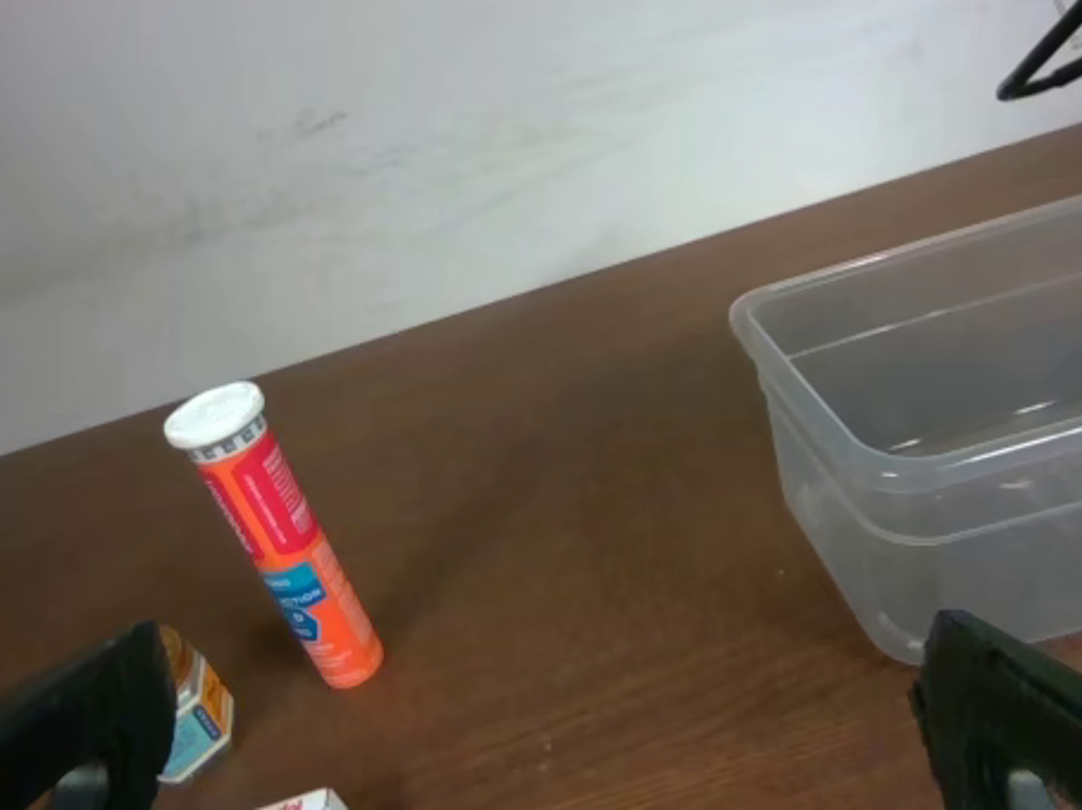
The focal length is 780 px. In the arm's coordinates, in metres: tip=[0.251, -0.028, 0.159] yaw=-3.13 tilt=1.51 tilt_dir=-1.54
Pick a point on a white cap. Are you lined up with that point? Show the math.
White cap: pixel (220, 408)
Going straight down, the gripper lands: below the image
Gap right in the image ~ -0.124 m
Gap up in the image ~ 0.157 m
Image right, in the arm's axes = (cos(yaw), sin(yaw)) = (cos(-3.13), sin(-3.13)) = (-1.000, -0.012)
Image up, in the arm's axes = (-sin(yaw), cos(yaw)) = (0.012, -1.000)
Move = gap right * image right + gap up * image up = -0.124 * (-1.000, -0.012) + 0.157 * (0.012, -1.000) = (0.126, -0.156) m
Goal = tip + move = (0.251, -0.028) + (0.126, -0.156) = (0.377, -0.184) m
Length of the move = sqrt(0.126**2 + (-0.156)**2) = 0.201 m
Lined up (within 0.02 m)? 0.201 >= 0.02, so no
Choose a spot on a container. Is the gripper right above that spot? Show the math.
Container: pixel (1035, 372)
Going straight down, the gripper lands: below the image
Gap right in the image ~ 0.190 m
Gap up in the image ~ 0.238 m
Image right, in the arm's axes = (cos(yaw), sin(yaw)) = (cos(-3.13), sin(-3.13)) = (-1.000, -0.012)
Image up, in the arm's axes = (-sin(yaw), cos(yaw)) = (0.012, -1.000)
Move = gap right * image right + gap up * image up = 0.190 * (-1.000, -0.012) + 0.238 * (0.012, -1.000) = (-0.187, -0.240) m
Goal = tip + move = (0.251, -0.028) + (-0.187, -0.240) = (0.064, -0.268) m
Length of the move = sqrt((-0.187)**2 + (-0.240)**2) = 0.304 m
Lined up (within 0.02 m)? 0.304 >= 0.02, so no
